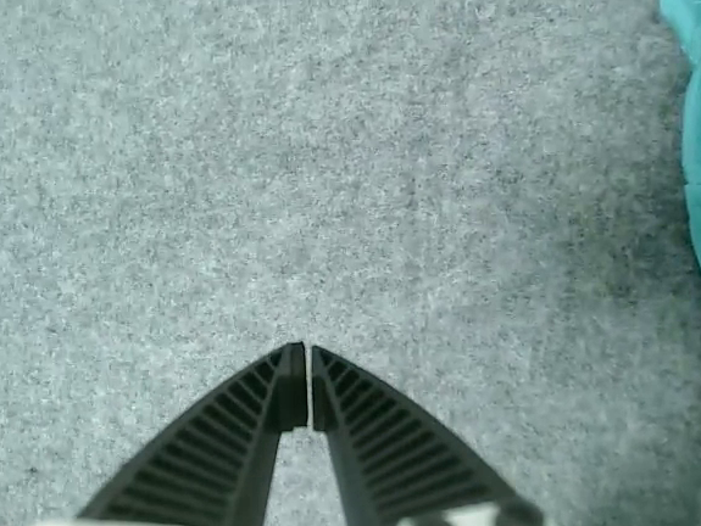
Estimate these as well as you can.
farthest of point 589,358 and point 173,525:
point 589,358
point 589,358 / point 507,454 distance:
2.0 inches
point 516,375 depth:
9.1 inches
